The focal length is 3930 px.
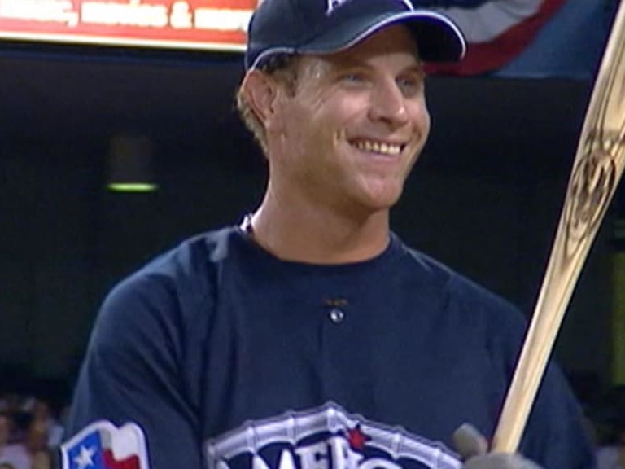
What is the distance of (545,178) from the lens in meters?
29.7

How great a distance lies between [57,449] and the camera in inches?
208

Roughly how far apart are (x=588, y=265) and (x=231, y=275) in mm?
24982

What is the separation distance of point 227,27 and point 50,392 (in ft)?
24.9

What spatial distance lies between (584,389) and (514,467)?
21.0m

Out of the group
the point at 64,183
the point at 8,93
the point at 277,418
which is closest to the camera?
the point at 277,418

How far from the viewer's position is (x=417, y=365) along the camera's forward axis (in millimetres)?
4931

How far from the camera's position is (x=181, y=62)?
20.1m

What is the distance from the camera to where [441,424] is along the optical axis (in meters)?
4.85

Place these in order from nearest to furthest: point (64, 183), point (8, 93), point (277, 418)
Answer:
point (277, 418) → point (8, 93) → point (64, 183)

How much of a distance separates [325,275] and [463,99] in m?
18.5

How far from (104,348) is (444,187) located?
2640 cm

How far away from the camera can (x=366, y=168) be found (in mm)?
4833

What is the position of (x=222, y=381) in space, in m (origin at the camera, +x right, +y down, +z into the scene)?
(-0.11, 0.18, 4.85)

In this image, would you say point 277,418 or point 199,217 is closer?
point 277,418

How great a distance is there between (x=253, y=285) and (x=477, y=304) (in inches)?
11.8

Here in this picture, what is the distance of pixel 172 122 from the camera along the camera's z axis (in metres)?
25.7

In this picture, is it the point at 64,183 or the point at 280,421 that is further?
the point at 64,183

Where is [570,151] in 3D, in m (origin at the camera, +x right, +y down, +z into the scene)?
(1.78, -0.58, 27.12)

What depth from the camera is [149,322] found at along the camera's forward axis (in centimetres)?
485

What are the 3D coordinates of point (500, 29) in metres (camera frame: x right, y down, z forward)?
(0.94, -1.03, 19.73)

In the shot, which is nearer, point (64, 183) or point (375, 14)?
point (375, 14)

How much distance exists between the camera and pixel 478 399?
4.91 m
